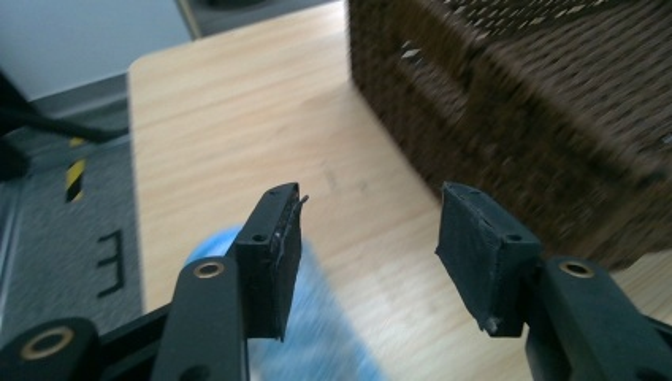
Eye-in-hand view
- In terms of distance to the camera, which is greater: the spot at pixel (187, 69) or the spot at pixel (422, 167)? Use a full sentence.
- When the spot at pixel (187, 69) and the spot at pixel (422, 167) are compared by camera distance, the farther is the spot at pixel (187, 69).
- Does the spot at pixel (167, 189) sit beyond the 120 mm mark from the camera? True or false?
- True.
- Where along the depth axis is the spot at pixel (617, 51), counting from the camera, in millimeters? No need to be exact. Use a full sentence.
- The camera is separated from the spot at pixel (617, 51) by 324 mm.
- What distance is the spot at pixel (519, 289) from the camera at, in millimeters? No need to be exact. Use a full sentence.
- The spot at pixel (519, 289) appears at a camera distance of 72 mm.
